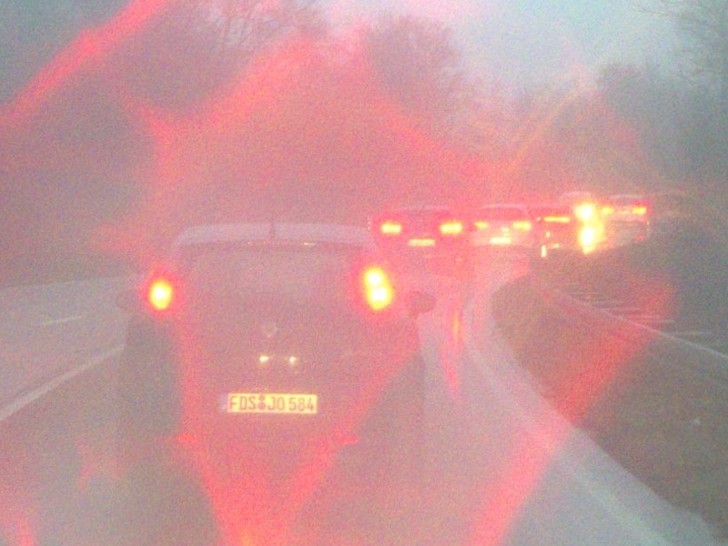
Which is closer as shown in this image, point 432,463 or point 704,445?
point 432,463

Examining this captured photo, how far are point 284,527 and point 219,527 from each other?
0.32 metres

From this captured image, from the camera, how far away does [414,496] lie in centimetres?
1543

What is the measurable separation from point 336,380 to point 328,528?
2.38 feet

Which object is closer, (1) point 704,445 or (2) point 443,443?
(2) point 443,443

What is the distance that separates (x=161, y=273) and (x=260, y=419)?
88cm

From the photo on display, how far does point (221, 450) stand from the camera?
50.9 ft

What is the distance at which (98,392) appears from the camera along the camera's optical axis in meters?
15.4

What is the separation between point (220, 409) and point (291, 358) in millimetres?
433

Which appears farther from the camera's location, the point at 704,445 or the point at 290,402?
the point at 704,445

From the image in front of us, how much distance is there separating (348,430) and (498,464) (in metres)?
0.76

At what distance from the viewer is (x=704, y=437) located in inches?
804

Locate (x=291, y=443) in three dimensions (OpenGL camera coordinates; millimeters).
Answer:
(-358, -841, -15448)

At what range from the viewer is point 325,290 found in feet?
51.0

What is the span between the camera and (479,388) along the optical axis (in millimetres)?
15527

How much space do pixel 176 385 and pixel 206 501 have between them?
59cm

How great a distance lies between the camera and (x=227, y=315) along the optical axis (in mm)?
15475

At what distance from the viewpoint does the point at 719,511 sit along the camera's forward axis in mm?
16146

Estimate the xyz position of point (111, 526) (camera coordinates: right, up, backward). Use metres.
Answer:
(-1.25, -1.25, -15.43)

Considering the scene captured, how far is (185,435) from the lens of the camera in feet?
50.7

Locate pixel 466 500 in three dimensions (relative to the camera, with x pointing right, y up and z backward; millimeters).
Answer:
(503, -1115, -15376)
